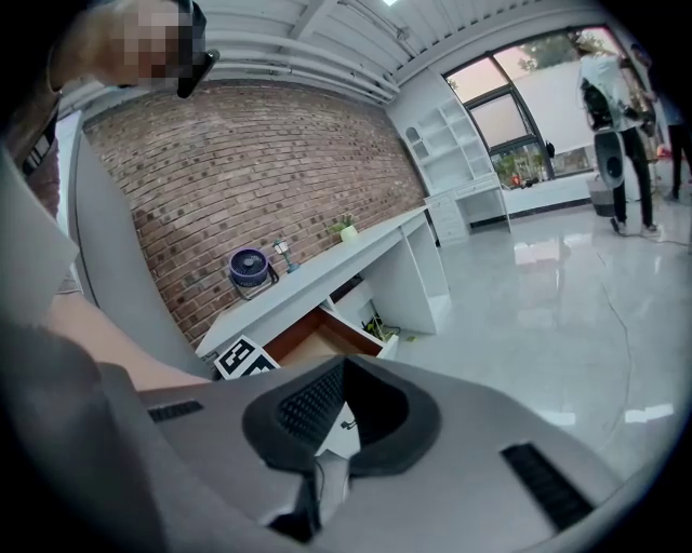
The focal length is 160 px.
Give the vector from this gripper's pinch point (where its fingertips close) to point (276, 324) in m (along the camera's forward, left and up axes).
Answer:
(0.273, 0.163, -0.067)

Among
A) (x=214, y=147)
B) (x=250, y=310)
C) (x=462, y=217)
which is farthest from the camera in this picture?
(x=462, y=217)

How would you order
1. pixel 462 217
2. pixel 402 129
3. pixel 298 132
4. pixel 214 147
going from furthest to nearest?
pixel 402 129 → pixel 462 217 → pixel 298 132 → pixel 214 147

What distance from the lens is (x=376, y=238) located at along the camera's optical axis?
559 mm

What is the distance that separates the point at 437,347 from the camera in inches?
32.55

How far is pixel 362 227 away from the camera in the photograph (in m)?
1.368

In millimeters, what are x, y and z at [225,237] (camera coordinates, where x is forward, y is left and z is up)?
(747, 637, 212)

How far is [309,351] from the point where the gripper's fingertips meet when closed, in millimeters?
440

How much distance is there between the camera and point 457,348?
742 mm

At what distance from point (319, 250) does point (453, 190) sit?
1.821 m

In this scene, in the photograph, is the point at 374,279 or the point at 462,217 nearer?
the point at 374,279

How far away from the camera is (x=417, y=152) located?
194.4 centimetres

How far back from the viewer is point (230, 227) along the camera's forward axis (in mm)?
765

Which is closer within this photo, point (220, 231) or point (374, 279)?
point (220, 231)

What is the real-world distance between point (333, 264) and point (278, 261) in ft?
1.886

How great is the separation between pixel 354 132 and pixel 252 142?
116.6cm

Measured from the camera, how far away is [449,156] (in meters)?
1.734

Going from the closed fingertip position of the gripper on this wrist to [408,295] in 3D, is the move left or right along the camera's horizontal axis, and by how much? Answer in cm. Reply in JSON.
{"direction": "right", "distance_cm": 38.3}

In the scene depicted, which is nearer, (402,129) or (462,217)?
(462,217)

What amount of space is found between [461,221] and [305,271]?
213.4cm

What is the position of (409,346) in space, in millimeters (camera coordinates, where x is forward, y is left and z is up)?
(948, -411, -443)

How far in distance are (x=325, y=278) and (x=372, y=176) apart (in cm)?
153.1

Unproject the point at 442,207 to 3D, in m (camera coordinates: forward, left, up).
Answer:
(1.836, -1.276, 0.893)

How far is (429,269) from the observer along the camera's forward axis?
3.533 feet

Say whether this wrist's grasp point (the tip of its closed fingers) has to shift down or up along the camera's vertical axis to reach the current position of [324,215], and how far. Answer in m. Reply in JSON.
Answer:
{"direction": "up", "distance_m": 0.501}

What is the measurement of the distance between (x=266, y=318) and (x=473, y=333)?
3.380ft

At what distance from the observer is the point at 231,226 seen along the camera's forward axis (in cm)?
76.9
